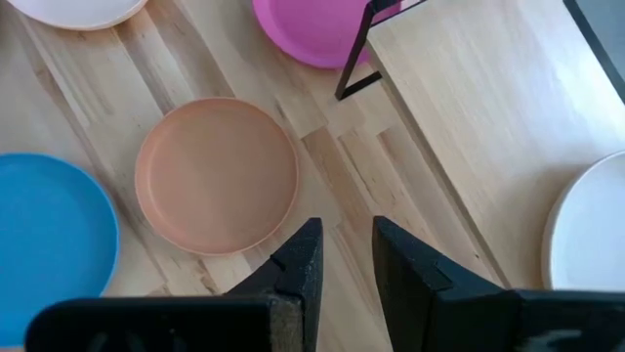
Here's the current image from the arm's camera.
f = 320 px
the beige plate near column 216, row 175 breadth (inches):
7.4
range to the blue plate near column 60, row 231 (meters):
0.354
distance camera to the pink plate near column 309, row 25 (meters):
0.423
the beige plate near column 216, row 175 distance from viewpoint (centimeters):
39.0
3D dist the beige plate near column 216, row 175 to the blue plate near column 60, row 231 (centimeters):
18.1
